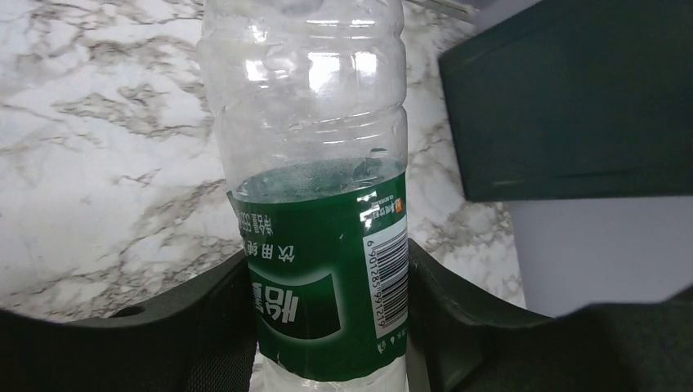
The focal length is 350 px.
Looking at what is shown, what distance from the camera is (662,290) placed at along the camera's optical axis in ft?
2.084

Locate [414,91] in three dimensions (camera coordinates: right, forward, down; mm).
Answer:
(98, 536, -166)

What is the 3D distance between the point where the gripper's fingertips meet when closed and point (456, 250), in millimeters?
467

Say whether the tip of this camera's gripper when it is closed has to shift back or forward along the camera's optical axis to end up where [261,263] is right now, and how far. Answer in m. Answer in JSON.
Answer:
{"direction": "back", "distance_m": 0.052}

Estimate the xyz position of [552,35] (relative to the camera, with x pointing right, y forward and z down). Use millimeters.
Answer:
(267, 463, -218)

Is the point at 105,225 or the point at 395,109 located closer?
the point at 395,109

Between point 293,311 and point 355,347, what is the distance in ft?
0.066

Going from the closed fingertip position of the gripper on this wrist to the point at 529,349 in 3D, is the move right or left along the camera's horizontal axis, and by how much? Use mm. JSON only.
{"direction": "right", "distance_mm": 32}

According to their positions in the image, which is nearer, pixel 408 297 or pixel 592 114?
pixel 408 297

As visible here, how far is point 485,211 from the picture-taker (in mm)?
662

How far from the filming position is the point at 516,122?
51.9 centimetres

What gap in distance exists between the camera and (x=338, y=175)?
9.1cm

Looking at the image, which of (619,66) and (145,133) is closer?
(145,133)

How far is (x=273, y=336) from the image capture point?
0.102 metres

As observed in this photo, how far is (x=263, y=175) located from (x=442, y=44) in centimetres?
61.0

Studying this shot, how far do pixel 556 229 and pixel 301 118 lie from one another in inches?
30.72

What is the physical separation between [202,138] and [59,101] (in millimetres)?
97

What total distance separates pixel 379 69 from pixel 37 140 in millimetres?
248

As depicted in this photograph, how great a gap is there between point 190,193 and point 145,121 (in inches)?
2.55

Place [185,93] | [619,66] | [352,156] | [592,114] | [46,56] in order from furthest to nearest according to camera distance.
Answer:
[592,114] > [619,66] > [185,93] > [46,56] > [352,156]

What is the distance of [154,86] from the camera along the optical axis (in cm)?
27.8

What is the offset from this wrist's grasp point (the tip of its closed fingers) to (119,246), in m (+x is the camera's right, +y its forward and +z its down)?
(-0.158, 0.103, 0.014)

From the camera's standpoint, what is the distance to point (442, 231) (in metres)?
0.552

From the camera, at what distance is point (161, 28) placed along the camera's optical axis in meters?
0.287

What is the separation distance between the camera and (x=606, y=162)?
44.8 centimetres

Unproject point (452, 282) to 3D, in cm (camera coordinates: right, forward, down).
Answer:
(2.7, 9.5, 2.2)

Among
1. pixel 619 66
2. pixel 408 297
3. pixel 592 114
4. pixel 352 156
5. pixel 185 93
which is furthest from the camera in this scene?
pixel 592 114
